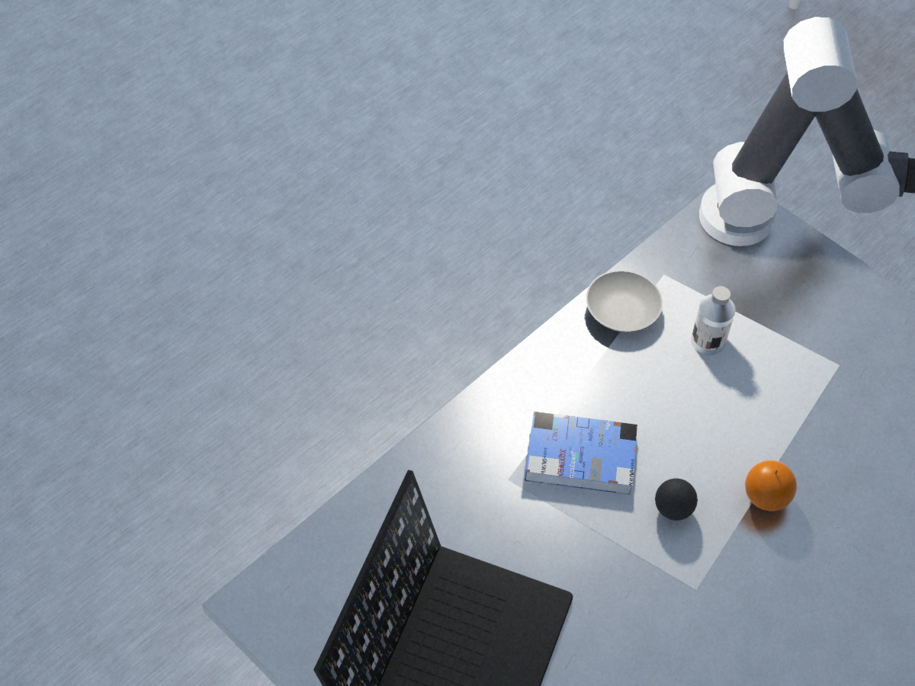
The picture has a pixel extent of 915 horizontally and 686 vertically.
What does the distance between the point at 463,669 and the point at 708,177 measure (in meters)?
1.848

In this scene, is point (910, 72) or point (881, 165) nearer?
point (881, 165)

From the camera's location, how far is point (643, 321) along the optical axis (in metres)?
2.551

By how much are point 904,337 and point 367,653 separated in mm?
1127

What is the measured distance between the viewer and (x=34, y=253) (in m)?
3.450

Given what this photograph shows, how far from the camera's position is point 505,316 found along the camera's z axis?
3.375 m

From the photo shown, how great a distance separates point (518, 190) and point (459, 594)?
1578 mm

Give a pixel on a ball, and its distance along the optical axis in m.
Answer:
(675,499), 2.281 m

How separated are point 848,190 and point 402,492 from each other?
42.07 inches

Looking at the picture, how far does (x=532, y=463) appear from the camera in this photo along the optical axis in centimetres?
235.2

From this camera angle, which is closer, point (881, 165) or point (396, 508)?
point (396, 508)

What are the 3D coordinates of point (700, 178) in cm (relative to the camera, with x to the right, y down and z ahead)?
(60.9, -41.2, 364.3)

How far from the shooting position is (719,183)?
8.576 feet

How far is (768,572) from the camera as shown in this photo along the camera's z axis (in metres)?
2.281

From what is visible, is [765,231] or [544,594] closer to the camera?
[544,594]

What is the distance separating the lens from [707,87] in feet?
12.581

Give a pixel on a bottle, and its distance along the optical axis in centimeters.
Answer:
(713, 322), 244.8 centimeters

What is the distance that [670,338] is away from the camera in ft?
8.342

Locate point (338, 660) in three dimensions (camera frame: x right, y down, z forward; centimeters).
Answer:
(-16.3, 43.7, 199.7)
